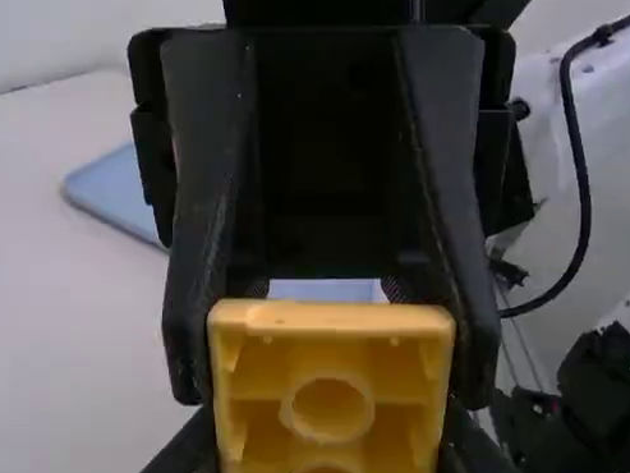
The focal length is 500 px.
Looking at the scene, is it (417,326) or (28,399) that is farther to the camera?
(28,399)

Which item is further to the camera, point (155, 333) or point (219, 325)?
point (155, 333)

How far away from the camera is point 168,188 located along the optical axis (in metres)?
0.143

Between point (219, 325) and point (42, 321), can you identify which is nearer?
point (219, 325)

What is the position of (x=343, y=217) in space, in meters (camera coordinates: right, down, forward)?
(0.008, -0.005, 0.138)

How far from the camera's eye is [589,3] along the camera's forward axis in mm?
860

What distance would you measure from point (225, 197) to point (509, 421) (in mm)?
509

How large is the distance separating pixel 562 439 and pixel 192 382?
1.439 feet

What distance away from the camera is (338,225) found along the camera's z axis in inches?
5.45

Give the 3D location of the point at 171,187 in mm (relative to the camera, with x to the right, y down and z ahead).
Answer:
(-41, -14, 143)

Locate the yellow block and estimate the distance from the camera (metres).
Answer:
(331, 366), 0.065 metres

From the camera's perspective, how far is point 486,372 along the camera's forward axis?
0.066 meters

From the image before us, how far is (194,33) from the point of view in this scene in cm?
11.0

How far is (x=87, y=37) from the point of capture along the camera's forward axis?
0.777m

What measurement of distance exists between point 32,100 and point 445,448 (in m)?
0.749

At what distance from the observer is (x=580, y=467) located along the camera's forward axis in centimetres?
40.6

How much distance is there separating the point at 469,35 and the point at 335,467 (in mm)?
92

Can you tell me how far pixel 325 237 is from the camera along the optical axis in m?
0.139
